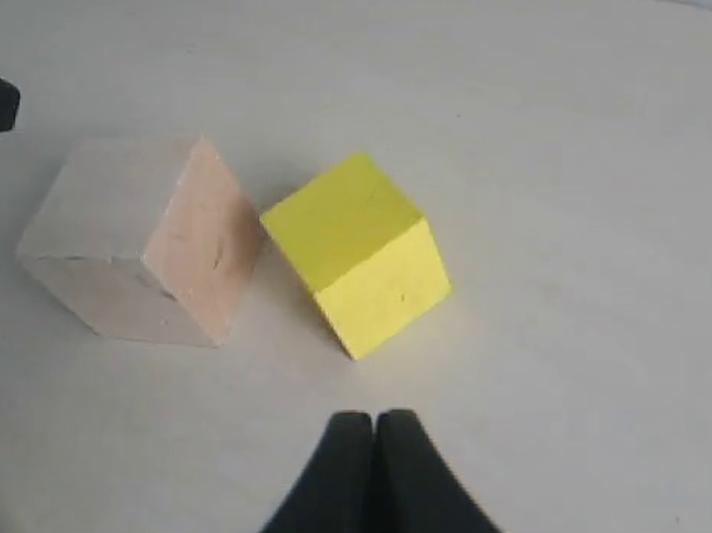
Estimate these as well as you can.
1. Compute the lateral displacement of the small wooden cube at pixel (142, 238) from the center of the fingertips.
Estimate: 0.101 meters to the left.
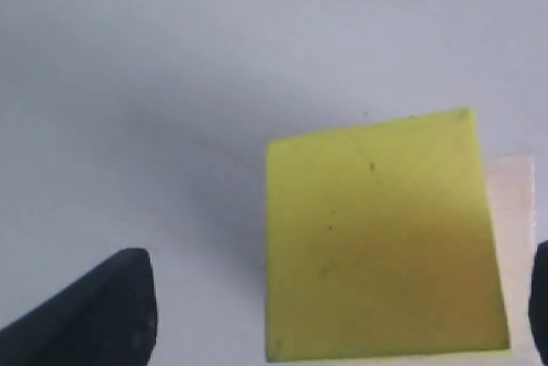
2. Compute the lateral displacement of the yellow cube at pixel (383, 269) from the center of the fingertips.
Estimate: 0.011 meters to the right.
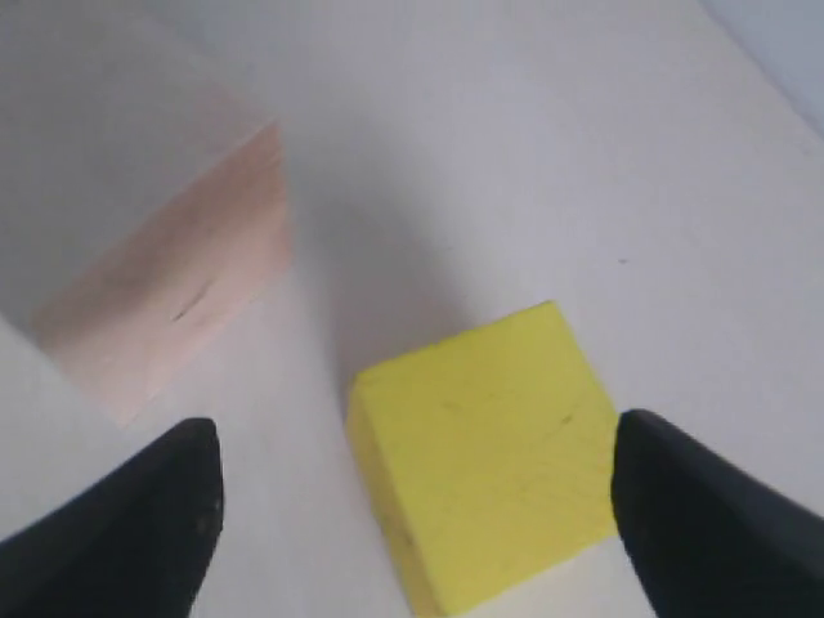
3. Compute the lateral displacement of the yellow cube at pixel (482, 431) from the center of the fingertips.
Estimate: 0.016 meters to the right.
